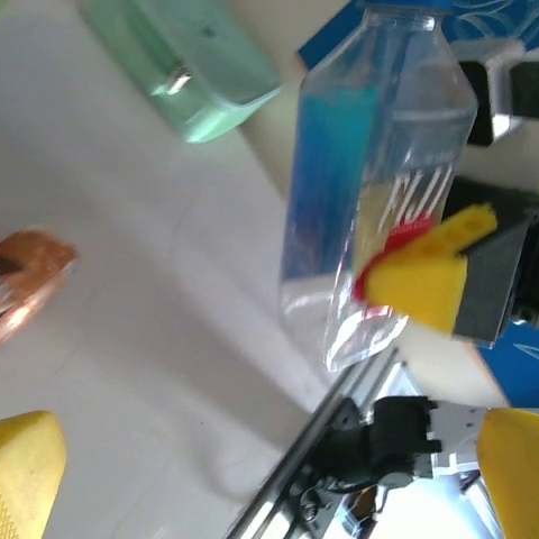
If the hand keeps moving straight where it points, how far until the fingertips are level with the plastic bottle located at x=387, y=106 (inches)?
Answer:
3.6 inches.
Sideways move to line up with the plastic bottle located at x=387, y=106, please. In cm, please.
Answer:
Right: 4.1 centimetres.
